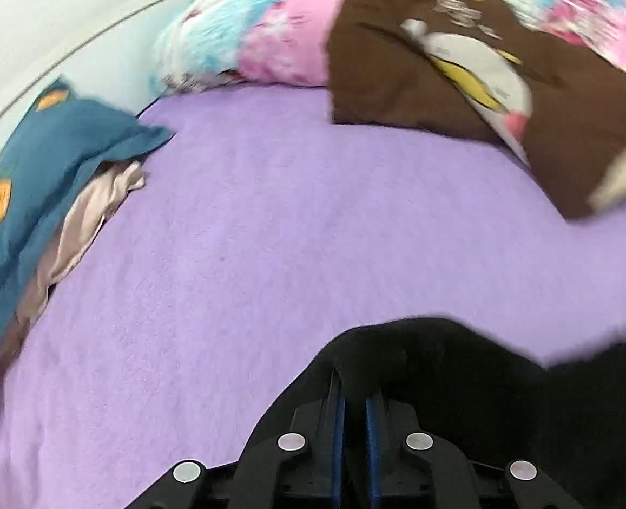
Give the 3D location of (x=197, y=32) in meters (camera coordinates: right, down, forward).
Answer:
(-0.283, -0.528, 0.625)

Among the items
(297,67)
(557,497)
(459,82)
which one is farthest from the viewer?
(297,67)

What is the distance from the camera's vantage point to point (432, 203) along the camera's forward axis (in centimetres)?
29.8

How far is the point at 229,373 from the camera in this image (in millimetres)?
251

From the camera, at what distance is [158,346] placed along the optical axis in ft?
0.96

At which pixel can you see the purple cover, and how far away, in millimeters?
(277, 238), 328 millimeters

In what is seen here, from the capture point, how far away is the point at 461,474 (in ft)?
0.18

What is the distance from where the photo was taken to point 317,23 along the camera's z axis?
44.0 cm

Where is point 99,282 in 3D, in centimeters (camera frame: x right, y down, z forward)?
(-30.4, 2.9, 40.1)

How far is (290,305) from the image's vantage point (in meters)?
0.27

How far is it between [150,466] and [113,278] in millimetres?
264

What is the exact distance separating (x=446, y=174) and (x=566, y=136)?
0.437ft

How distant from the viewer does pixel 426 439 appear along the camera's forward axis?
6.8 cm

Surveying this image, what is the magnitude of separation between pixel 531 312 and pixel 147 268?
15.89 inches

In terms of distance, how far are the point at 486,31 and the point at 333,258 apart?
33.2cm

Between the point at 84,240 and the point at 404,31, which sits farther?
the point at 84,240

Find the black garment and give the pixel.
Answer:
[467, 368]

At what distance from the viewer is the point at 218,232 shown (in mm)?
366

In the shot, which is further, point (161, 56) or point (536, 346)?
point (161, 56)
